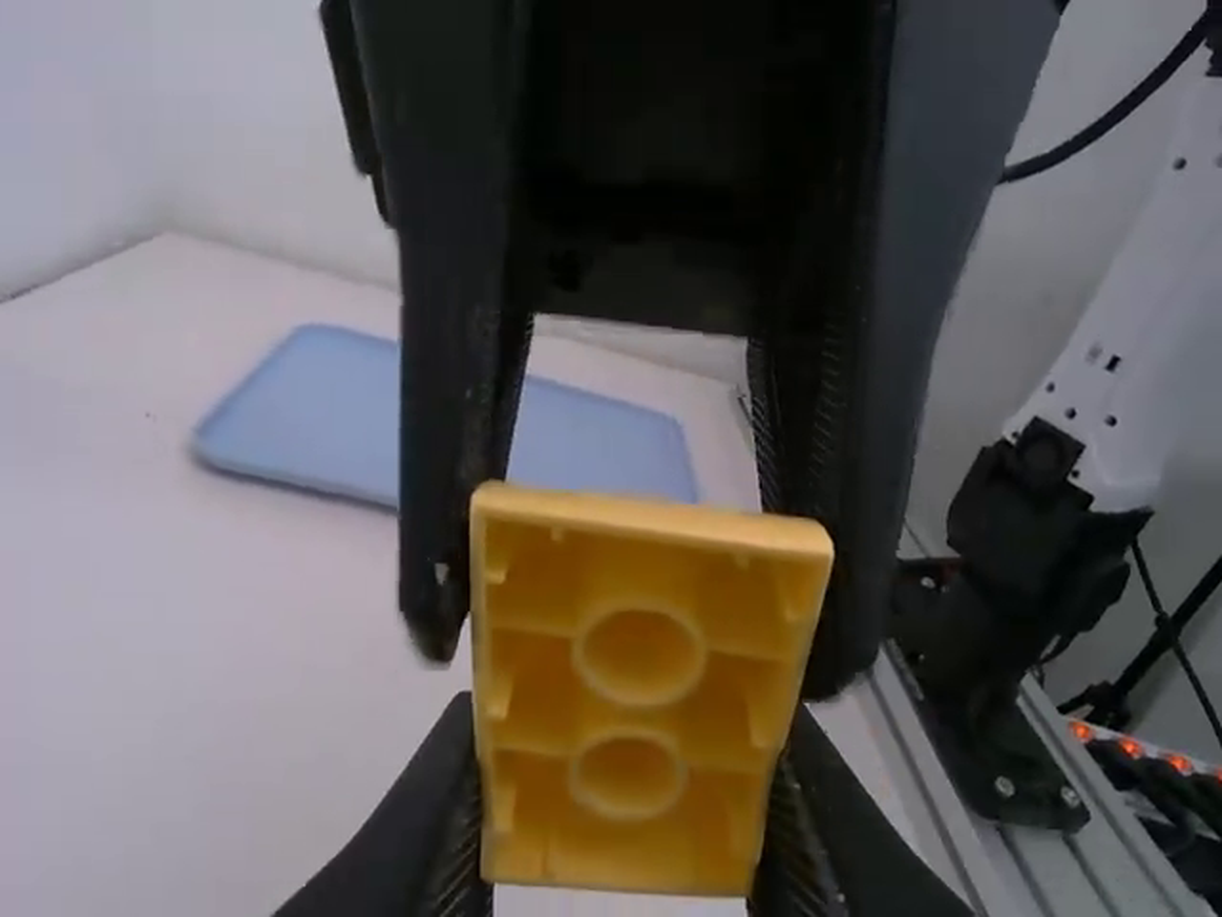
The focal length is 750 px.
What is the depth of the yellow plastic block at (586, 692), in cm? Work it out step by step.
Real size ≈ 3.1 cm
Edges: (476, 680), (789, 716)
Apparent size = sqrt((789 - 476)^2 + (716 - 680)^2) = 315 px
Depth = focal length * real size / apparent size = 750 * 3.1 / 315 = 7.4 cm
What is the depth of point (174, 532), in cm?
43.3
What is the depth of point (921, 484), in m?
1.05
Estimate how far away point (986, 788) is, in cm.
42.7
